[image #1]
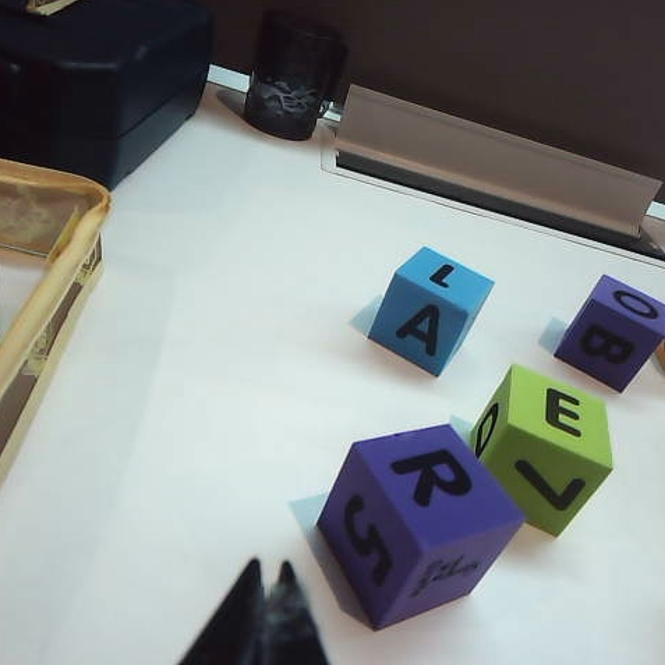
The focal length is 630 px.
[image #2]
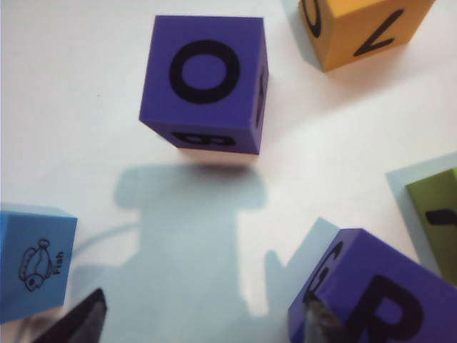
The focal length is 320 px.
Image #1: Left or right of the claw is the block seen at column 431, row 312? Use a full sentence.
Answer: The lateral correction needed for the block seen at column 431, row 312 is to the right.
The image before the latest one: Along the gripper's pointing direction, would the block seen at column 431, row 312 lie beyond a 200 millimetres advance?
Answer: yep
